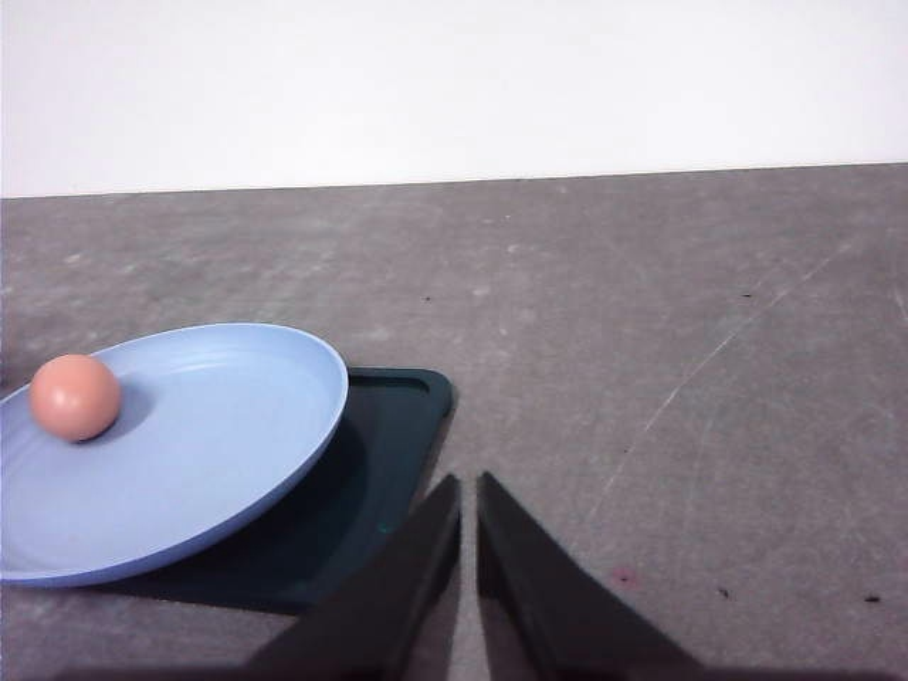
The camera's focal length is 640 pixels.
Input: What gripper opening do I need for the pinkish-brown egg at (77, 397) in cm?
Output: 4.5
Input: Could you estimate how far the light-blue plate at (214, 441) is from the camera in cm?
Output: 34.0
